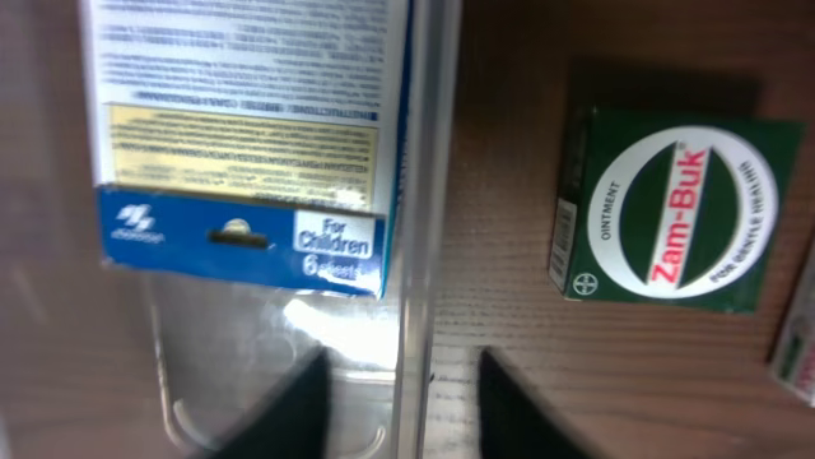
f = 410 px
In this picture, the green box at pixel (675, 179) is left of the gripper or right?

right

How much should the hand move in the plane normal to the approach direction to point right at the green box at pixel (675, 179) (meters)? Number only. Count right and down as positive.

[0.085, -0.032]

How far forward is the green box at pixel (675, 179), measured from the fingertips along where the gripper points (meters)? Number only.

0.052

